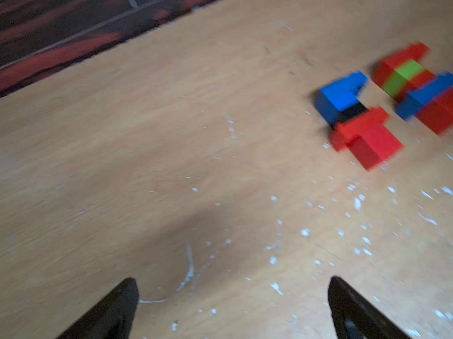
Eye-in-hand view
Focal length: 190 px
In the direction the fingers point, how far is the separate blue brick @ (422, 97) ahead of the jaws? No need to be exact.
0.20 m more.
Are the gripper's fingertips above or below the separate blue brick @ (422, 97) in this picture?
In the picture, the gripper's fingertips are below the separate blue brick @ (422, 97).
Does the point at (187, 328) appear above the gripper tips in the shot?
No.
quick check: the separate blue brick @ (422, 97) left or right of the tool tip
From what I can see, right.
